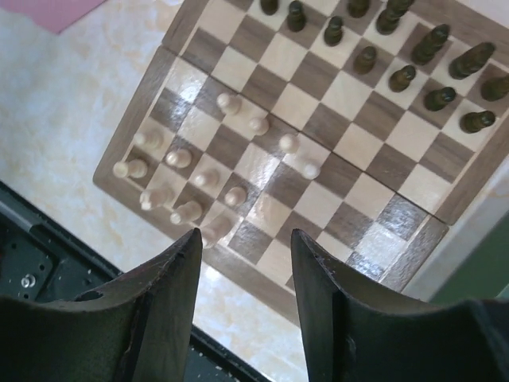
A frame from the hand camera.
Operator: The pawn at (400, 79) would vanish from the frame earliest under a pan in which direction, right or left? Return JSON.
Robot: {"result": "left"}
Operator: Which way, right or left, is the correct direction to pan the camera to centre the pawn? Return JSON.
Robot: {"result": "right"}
Operator: To centre the board at (396, 159) in a zoomed-in view, which direction should the view window pan, right or left? Return JSON.
Robot: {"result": "right"}
